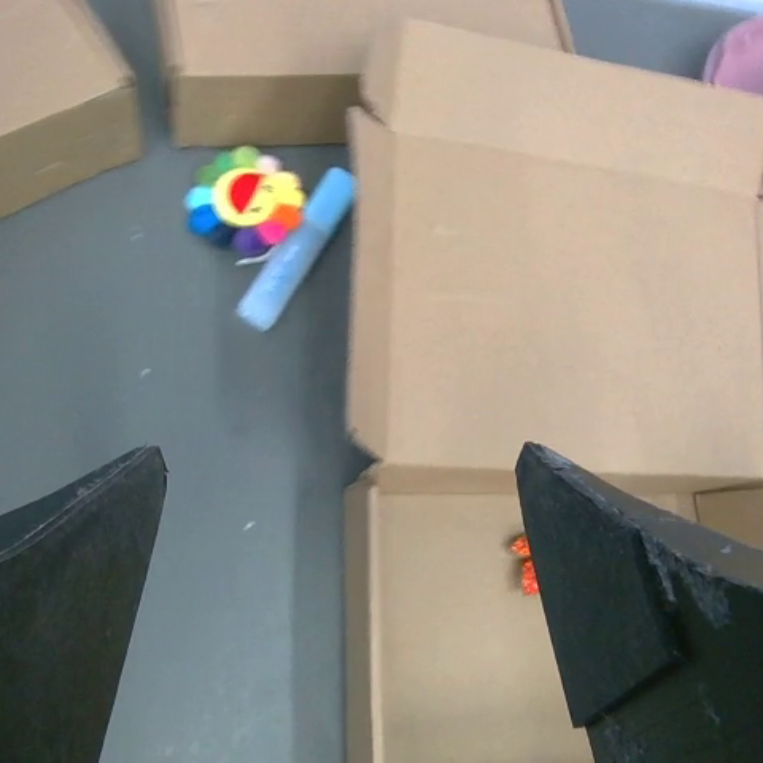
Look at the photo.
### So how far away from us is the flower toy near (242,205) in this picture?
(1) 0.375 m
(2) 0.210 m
1

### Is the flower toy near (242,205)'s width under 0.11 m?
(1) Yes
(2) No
1

